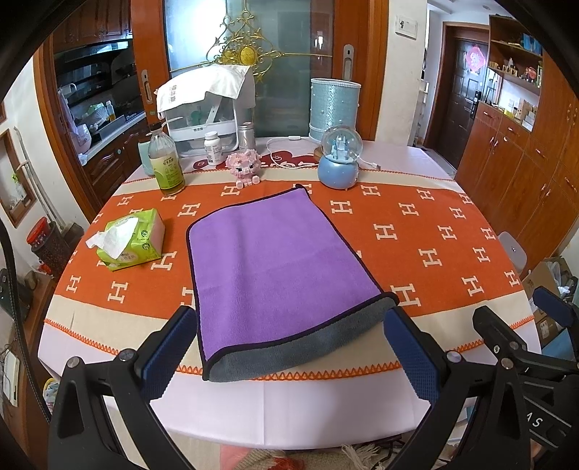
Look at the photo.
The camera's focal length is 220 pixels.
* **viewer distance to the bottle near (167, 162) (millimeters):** 454
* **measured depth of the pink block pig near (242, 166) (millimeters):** 501
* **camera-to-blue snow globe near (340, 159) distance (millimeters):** 482
